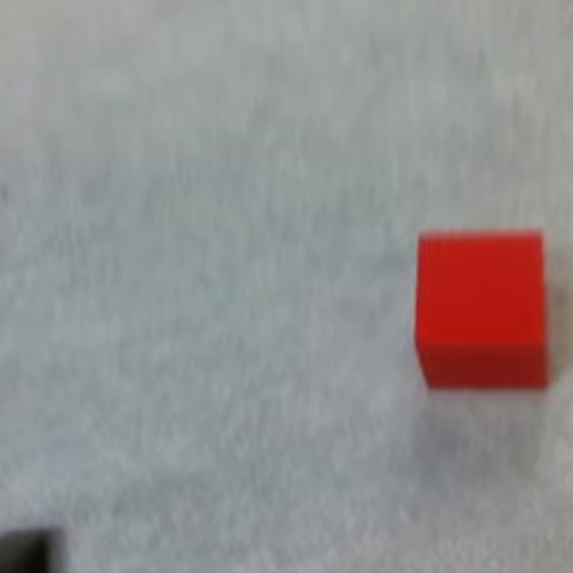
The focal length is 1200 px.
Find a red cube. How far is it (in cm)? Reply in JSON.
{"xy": [480, 306], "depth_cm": 30.1}
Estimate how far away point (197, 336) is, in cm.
34.3
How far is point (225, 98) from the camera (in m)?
0.380
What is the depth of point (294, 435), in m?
0.325
